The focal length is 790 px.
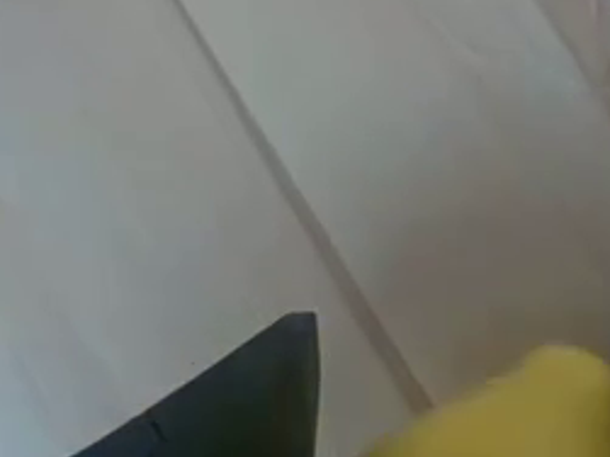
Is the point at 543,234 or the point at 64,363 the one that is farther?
the point at 64,363

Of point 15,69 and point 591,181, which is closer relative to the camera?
point 591,181

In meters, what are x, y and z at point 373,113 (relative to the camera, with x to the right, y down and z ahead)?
(0.010, -0.017, 0.114)

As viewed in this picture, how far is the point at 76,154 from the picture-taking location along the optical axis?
12.9 cm

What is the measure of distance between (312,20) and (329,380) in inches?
2.09

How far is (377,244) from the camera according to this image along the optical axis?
0.379 ft

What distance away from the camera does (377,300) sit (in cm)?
11.6

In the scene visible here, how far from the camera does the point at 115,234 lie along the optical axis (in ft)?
0.422

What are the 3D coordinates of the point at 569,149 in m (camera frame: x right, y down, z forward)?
(0.037, -0.011, 0.106)

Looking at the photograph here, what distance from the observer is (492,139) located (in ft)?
0.357

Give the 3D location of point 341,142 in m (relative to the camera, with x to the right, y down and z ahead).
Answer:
(0.006, -0.013, 0.116)

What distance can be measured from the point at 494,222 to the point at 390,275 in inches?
0.67

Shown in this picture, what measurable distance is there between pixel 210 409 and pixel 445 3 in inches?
2.55

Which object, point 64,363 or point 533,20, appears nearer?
point 533,20

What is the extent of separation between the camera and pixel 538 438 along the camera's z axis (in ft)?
0.273

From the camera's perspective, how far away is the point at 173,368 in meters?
0.128

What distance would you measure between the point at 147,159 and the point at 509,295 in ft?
0.192

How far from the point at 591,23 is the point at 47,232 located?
0.292 feet

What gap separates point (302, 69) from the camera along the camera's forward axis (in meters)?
0.116

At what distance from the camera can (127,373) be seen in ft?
0.427
